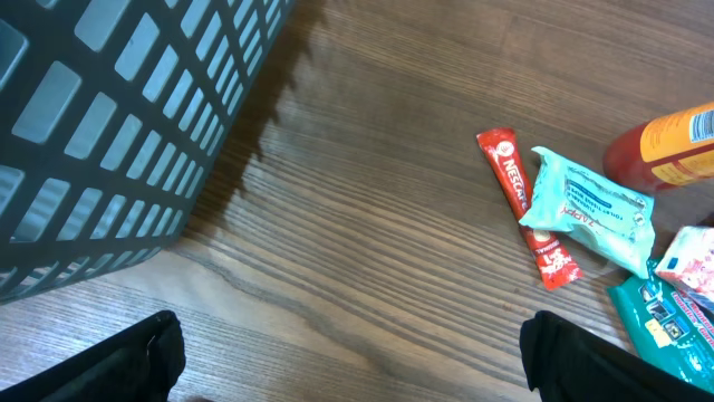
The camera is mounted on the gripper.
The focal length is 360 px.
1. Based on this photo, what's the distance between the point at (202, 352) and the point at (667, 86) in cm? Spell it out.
fifty-one centimetres
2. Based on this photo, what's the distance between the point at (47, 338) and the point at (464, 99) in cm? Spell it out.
forty-two centimetres
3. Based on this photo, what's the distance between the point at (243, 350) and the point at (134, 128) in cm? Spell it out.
twenty centimetres
